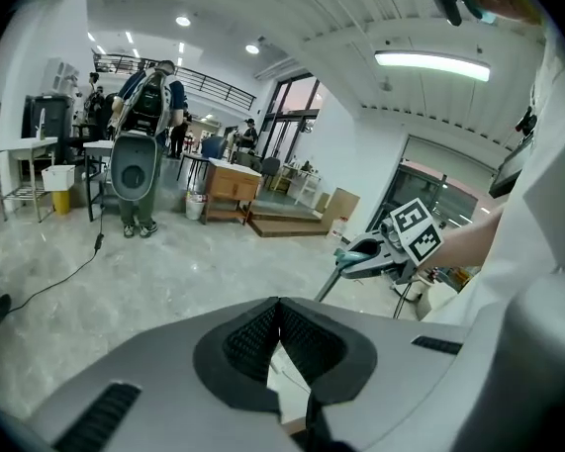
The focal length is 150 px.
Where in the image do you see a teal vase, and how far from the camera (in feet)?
I can't tell, because I don't see any teal vase.
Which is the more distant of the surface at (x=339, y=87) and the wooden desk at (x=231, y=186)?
the surface at (x=339, y=87)
